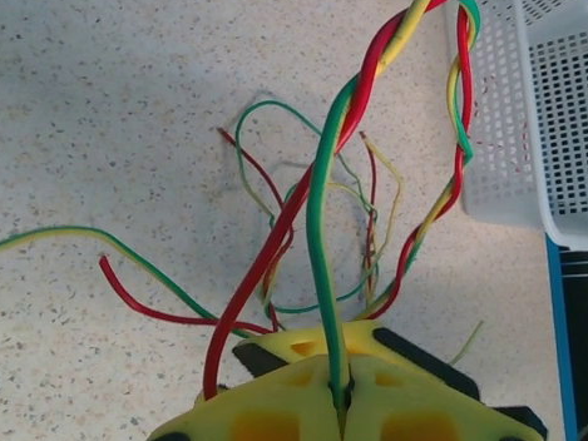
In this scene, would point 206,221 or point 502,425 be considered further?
point 206,221

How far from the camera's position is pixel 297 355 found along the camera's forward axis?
13.4 centimetres

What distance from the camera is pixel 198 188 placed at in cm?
32.1

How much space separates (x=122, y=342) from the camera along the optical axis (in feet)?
0.914

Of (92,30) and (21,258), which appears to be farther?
(92,30)

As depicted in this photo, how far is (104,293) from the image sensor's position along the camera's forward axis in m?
0.276

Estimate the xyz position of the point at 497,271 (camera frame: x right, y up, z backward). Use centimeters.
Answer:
(23.9, -6.0, -55.9)

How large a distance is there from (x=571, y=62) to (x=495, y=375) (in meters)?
0.433

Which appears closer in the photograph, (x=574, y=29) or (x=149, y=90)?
(x=149, y=90)

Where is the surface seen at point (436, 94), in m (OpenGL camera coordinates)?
(0.158, 0.139, -0.523)

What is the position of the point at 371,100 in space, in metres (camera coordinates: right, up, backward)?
(0.073, 0.112, -0.447)

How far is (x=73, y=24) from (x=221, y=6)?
4.26 inches

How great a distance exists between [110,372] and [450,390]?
23.9 cm

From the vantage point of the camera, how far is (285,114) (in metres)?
0.377

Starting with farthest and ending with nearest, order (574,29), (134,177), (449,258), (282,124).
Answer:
(574,29), (449,258), (282,124), (134,177)

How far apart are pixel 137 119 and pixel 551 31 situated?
605 millimetres

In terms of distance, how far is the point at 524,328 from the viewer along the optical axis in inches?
23.08

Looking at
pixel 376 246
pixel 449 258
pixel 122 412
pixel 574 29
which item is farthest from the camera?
pixel 574 29

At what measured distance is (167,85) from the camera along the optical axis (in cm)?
31.5

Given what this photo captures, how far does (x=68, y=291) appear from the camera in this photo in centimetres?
26.4

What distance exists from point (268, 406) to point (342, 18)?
1.384 ft

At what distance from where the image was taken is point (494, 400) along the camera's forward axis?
0.519 m

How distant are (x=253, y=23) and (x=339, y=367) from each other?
1.107 ft
